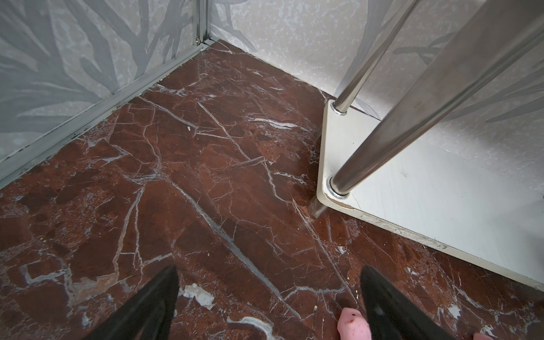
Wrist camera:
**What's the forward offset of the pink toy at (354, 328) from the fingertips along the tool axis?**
In the gripper's forward direction, the gap from the tips to the pink toy at (354, 328) measures 4.3 centimetres.

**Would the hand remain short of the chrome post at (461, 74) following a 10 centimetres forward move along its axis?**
no

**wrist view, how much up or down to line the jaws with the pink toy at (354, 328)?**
The up/down offset of the pink toy at (354, 328) from the tool axis, in the gripper's own frame, is 13.4 centimetres down.

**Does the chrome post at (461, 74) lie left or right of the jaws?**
To line up with the chrome post at (461, 74), the gripper must shift right.

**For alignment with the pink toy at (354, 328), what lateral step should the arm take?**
The left-right offset of the pink toy at (354, 328) with respect to the end effector is 8.6 centimetres to the right.

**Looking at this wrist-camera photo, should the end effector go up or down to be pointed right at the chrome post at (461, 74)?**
In this camera frame, the fingers aim at the chrome post at (461, 74) once they move up.

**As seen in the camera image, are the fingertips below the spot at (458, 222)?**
Yes.

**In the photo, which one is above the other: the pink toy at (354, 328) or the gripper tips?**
The gripper tips appear above the pink toy at (354, 328) in the photo.

